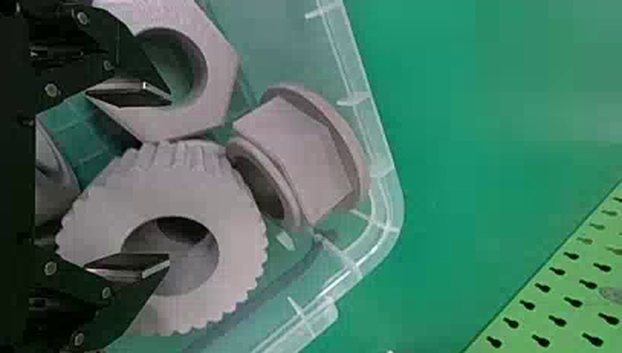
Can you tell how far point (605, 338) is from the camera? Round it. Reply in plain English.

About 51 cm.

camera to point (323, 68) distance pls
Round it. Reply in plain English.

Looks like 18 cm.

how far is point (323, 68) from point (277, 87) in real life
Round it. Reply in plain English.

About 3 cm apart.

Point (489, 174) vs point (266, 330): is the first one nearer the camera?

no

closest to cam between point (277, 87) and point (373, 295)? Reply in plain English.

That's point (277, 87).

